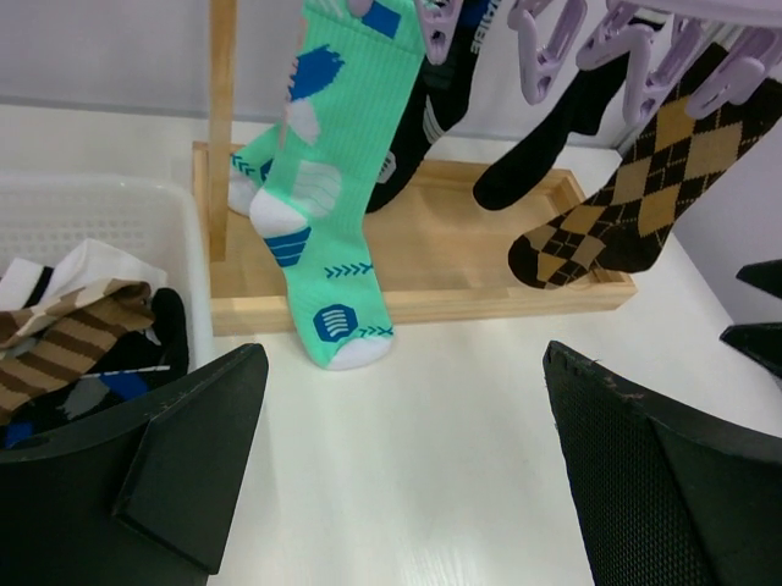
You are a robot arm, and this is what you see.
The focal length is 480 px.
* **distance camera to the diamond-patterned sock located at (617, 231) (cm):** 42.9
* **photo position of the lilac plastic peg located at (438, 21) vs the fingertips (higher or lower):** higher
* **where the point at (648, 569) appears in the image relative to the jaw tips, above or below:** below
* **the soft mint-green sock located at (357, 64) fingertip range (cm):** 24.7
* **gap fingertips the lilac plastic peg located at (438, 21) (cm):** 20.7
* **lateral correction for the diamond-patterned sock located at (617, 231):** right
